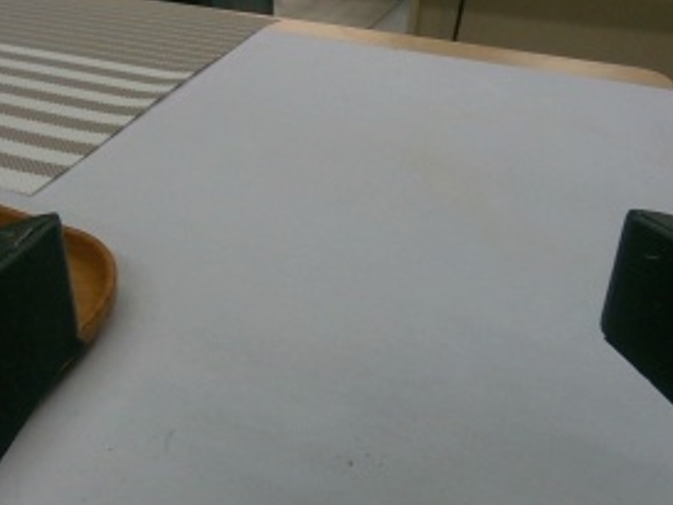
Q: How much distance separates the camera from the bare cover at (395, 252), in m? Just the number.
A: 0.215
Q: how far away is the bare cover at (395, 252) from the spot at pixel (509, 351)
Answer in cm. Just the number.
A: 5.8
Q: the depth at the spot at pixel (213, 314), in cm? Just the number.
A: 18.4
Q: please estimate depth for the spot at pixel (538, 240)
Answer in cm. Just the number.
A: 22.7
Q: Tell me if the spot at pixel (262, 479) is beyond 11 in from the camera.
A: no
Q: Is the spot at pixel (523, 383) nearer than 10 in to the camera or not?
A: yes
